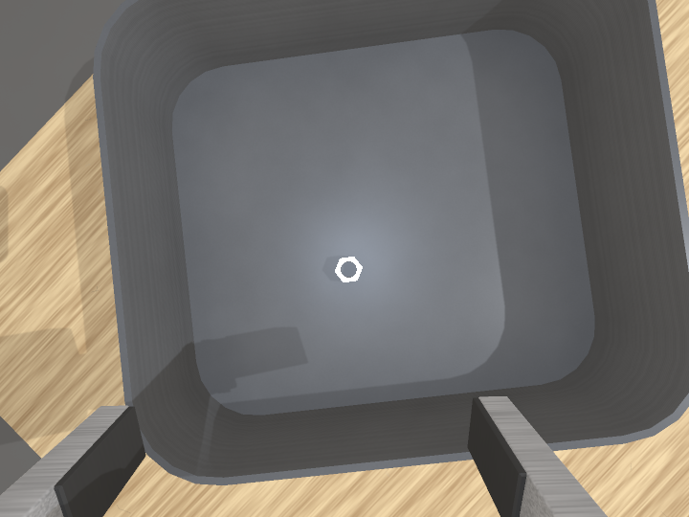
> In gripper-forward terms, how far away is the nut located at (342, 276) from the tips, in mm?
around 72 mm
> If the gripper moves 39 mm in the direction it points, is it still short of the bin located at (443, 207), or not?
yes
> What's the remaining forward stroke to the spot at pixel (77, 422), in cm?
around 6.5 cm
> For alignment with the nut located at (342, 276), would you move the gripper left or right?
right
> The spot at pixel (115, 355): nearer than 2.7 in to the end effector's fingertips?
no
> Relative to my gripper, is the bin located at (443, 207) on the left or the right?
right
